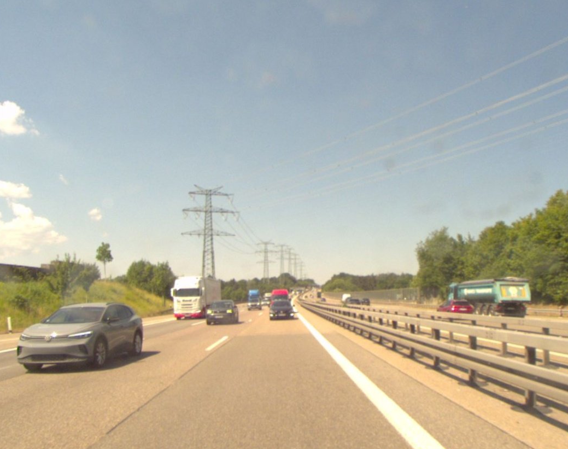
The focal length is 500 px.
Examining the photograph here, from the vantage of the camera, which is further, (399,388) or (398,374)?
(398,374)

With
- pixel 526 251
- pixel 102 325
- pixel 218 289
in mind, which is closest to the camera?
pixel 102 325

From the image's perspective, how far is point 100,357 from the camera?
38.3ft

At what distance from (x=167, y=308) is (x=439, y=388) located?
58449mm

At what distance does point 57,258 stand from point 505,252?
190 feet

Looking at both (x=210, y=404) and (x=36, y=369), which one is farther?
(x=36, y=369)

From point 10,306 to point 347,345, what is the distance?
3399 cm

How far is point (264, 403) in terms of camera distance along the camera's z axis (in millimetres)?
7586

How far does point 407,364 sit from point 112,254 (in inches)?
2544

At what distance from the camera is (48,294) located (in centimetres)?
4737

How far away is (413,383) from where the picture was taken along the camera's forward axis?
934cm

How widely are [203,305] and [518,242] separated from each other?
46.6 metres

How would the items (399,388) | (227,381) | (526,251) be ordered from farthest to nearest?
(526,251)
(227,381)
(399,388)

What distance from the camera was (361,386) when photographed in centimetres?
907

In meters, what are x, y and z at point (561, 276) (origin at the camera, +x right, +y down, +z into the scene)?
(30.68, 5.96, 55.08)

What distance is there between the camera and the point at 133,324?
46.6 feet

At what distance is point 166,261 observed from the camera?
241 ft

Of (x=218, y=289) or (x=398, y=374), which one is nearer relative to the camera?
(x=398, y=374)

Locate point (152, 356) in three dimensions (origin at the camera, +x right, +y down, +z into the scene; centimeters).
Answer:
(-409, 412, 1497)

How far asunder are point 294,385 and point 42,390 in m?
5.00

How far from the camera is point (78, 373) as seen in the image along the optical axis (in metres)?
11.8

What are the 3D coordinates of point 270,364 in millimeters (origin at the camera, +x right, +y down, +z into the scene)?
(-346, 3604, 12346)

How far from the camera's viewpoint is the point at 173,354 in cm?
1544
